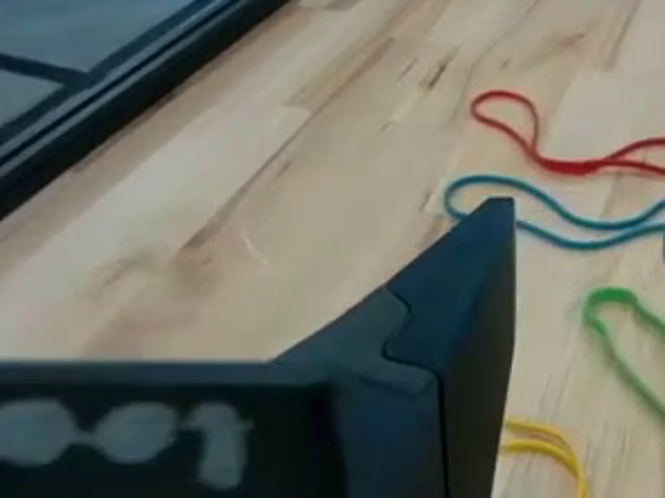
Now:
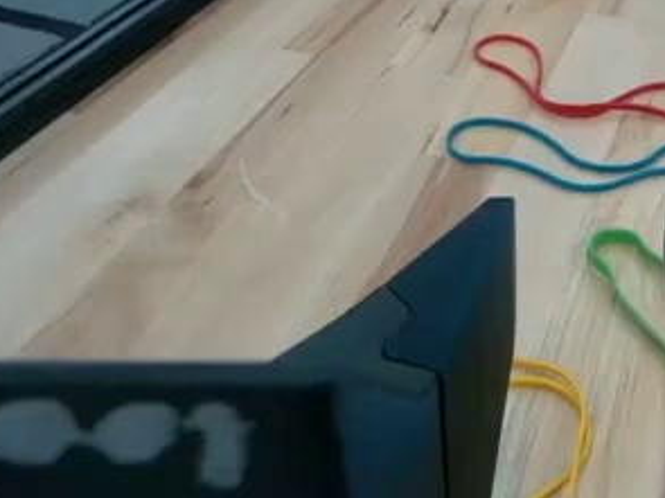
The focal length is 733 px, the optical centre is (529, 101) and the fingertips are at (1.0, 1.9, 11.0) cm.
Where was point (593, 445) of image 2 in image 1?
out of view
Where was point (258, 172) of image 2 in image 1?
[258, 230]
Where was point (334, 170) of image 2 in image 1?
[333, 228]
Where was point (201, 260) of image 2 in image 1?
[201, 321]
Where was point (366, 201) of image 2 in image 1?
[364, 260]
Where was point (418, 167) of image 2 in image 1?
[416, 226]
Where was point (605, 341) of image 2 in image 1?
[601, 402]
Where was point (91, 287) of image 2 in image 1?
[89, 348]
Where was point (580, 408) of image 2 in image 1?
[577, 472]
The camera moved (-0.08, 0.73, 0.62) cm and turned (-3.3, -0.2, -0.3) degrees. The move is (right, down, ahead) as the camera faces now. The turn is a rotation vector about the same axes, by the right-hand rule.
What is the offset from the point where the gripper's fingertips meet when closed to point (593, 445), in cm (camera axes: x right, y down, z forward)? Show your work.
Match in image 1: out of view, so can't triangulate
Depth by eye ≈ 23.0 cm
Right of the camera = (x − centre x) × depth / focal length = (593 − 529) × 23.0 / 733 = 2.0 cm
Down from the camera = (y − centre y) × depth / focal length = (445 − 101) × 23.0 / 733 = 10.8 cm
Offset = (right, down, depth) − fingertips = (2.0, 10.8, 23.0) − (1.0, 1.9, 11.0) = (1.0, 8.9, 12.0) cm
Between the fingers? no
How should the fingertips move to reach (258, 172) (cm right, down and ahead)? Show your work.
Match in image 1: (258, 230)
Lens distortion: small, but there's too little parallax to triangulate reliably
Depth by eye ≈ 33.3 cm
Right of the camera = (x − centre x) × depth / focal length = (258 − 529) × 33.3 / 733 = -12.3 cm
Down from the camera = (y − centre y) × depth / focal length = (172 − 101) × 33.3 / 733 = 3.2 cm
Offset = (right, down, depth) − fingertips = (-12.3, 3.2, 33.3) − (1.0, 1.9, 11.0) = (-13.3, 1.3, 22.3) cm
Between the fingers? no
